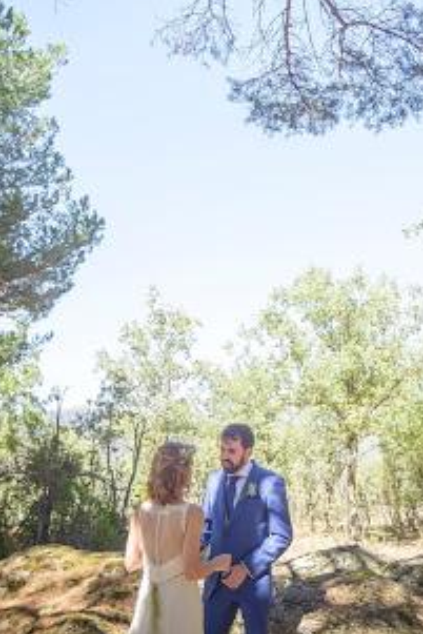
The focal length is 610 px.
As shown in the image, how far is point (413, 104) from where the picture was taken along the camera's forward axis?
7027 millimetres

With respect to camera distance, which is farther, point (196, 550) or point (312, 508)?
point (312, 508)

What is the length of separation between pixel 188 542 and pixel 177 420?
34.2m

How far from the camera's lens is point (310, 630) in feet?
18.0

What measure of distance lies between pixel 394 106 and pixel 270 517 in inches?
191

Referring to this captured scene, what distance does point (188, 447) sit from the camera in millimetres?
4274

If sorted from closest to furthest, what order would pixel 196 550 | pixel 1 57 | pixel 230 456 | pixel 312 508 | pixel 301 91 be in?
pixel 196 550 < pixel 230 456 < pixel 301 91 < pixel 1 57 < pixel 312 508

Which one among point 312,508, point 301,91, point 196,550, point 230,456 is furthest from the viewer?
point 312,508

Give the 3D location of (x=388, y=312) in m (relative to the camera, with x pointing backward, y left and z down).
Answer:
(-32.20, -9.35, -0.16)

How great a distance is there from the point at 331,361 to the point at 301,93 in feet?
77.5

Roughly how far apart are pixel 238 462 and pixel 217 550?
768 millimetres

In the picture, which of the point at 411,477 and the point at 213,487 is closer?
the point at 213,487

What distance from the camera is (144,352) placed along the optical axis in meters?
38.8

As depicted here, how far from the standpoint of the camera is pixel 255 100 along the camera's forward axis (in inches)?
295

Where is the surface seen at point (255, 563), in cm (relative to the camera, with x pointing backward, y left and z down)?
(-476, -35, 195)

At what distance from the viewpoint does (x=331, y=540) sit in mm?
30595

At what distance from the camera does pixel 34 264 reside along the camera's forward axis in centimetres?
1354

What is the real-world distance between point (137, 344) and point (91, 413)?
59.5 ft

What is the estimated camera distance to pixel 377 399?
2932 centimetres

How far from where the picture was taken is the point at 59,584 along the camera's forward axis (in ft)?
23.5

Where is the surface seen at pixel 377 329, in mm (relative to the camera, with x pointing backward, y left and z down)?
(-31911, -8724, 720)

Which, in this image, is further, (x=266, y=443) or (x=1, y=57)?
(x=266, y=443)

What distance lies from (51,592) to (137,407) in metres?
30.4
